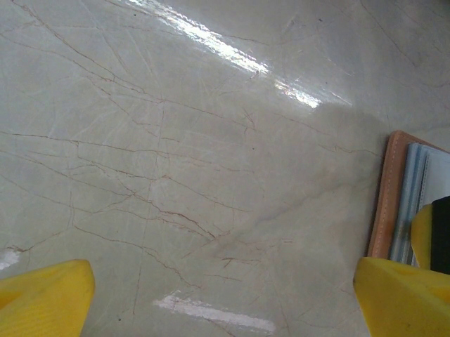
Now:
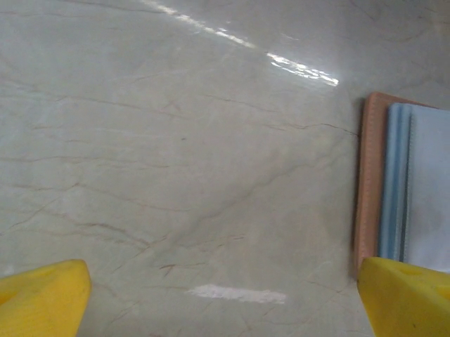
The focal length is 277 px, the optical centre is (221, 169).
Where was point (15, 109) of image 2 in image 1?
[125, 105]
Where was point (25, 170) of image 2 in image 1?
[125, 159]
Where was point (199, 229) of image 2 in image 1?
[257, 229]
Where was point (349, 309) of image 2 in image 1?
hidden
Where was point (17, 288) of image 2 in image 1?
on the gripper
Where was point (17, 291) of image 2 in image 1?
on the gripper
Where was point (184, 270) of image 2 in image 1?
[240, 264]
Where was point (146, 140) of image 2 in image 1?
[224, 146]
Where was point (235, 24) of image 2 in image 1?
[305, 56]
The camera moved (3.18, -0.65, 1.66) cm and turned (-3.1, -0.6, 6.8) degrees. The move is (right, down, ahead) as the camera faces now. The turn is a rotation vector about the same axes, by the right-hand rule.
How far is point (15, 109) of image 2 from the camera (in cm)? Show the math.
In image 1: (125, 105)
Lens distortion: small
Without the rotation = (125, 105) rotated by (3.1, 0.6, -6.8) degrees = (119, 101)
Disparity in x = 119 - 15 = 104 px
Pixels from centre = 119 - 221 = -102 px
Depth = (focal length * move right - pixels from centre * move ahead) / disparity = (277 * 3.18 - (-102) * 1.66) / 104 = (880.86 - (-169.32)) / 104 = 1050.18 / 104 = 10.1 cm
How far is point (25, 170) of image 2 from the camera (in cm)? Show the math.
In image 1: (125, 159)
Lens distortion: small
Without the rotation = (125, 159) rotated by (3.1, 0.6, -6.8) degrees = (127, 155)
Disparity in x = 127 - 25 = 102 px
Pixels from centre = 127 - 221 = -94 px
Depth = (focal length * move right - pixels from centre * move ahead) / disparity = (277 * 3.18 - (-94) * 1.66) / 102 = (880.86 - (-156.04)) / 102 = 1036.9 / 102 = 10.2 cm
